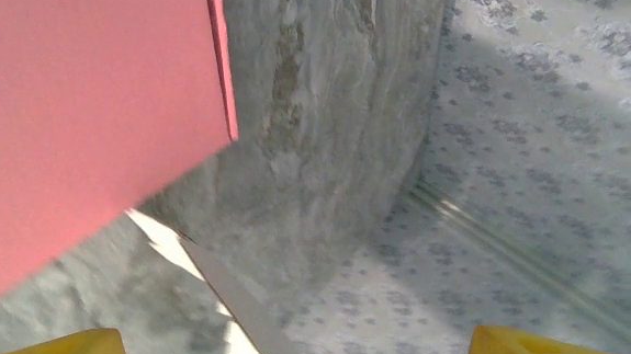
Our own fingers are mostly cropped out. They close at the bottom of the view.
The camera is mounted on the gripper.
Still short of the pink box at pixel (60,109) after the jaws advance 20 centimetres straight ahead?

no

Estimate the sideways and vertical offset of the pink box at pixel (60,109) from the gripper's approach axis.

9.0 centimetres to the left / 2.7 centimetres up

